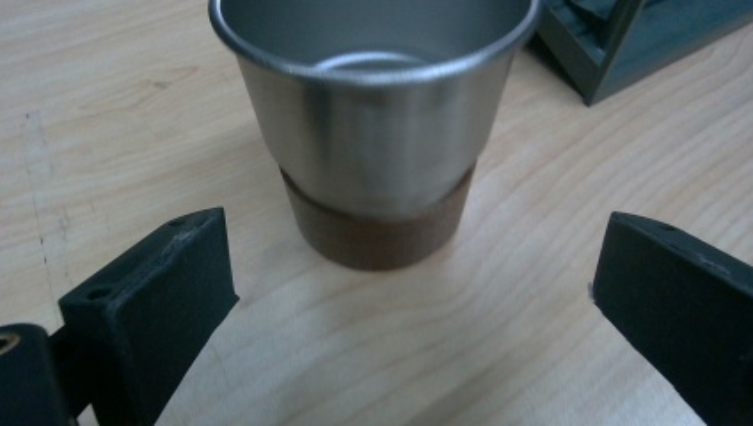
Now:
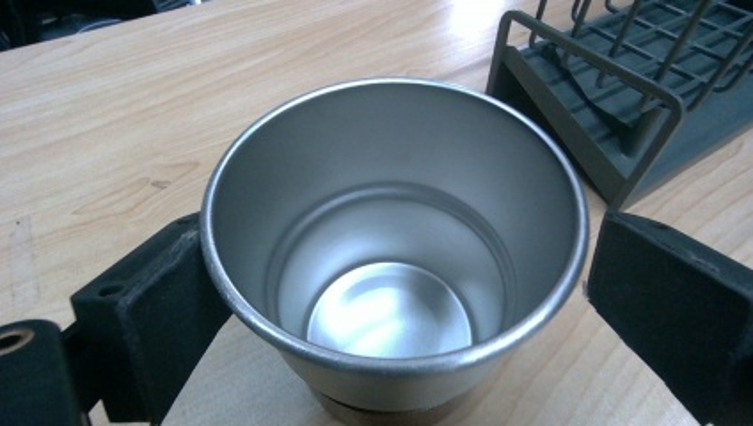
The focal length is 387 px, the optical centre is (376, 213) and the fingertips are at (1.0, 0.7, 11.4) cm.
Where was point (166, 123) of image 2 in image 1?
[164, 35]
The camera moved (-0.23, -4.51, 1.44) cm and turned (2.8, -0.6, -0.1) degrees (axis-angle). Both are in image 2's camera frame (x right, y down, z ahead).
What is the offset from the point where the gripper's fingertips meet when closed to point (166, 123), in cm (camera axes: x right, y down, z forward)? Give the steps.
Same point in image 1: (164, 35)
Lens distortion: small
With the camera's turn undone = (164, 35) rotated by (-2.8, 0.6, 0.1) degrees = (174, 58)
Parallax in y = 58 - 123 = -65 px
Pixels from centre = 58 - 213 = -155 px
Depth = (focal length × move down - pixels from centre × move ahead) / parallax = (387 × (-4.51) - (-155) × 1.44) / (-65) = (-1745.37 - (-223.2)) / (-65) = -1522.17 / (-65) = 23.4 cm
Right of the camera ≈ -12.8 cm
Down from the camera ≈ -5.5 cm
From the fingertips = (right, down, depth) - fingertips = (-12.8, -5.5, 23.4) - (1.0, 0.7, 11.4) = (-13.8, -6.2, 12.0) cm
Would closing now pinch that exact spot? no
